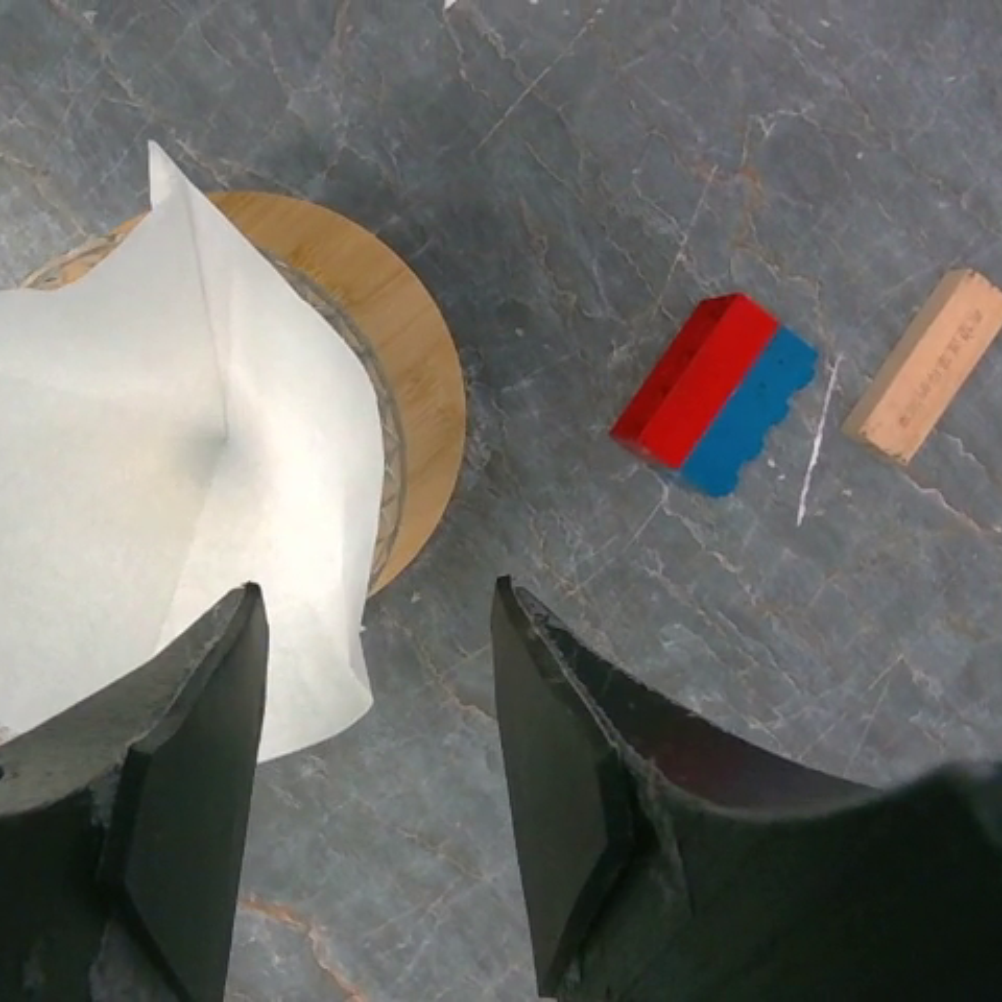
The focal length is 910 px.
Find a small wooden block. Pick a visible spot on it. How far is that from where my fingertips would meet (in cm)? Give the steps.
Where the fingertips would meet: at (378, 605), depth ≈ 15.0 cm
Small wooden block: at (961, 318), depth ≈ 34.1 cm
Ahead = object depth - fingertip depth = 34.1 - 15.0 = 19.1 cm
Right of the fingertips ≈ 22.0 cm
Down from the fingertips ≈ -8.8 cm
Distance = sqrt(ahead^2 + right^2 + down^2) = sqrt(19.1^2 + 22.0^2 + (-8.8)^2) = 30.4 cm
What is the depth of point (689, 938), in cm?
5.9
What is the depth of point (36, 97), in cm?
31.7
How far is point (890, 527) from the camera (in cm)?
36.6
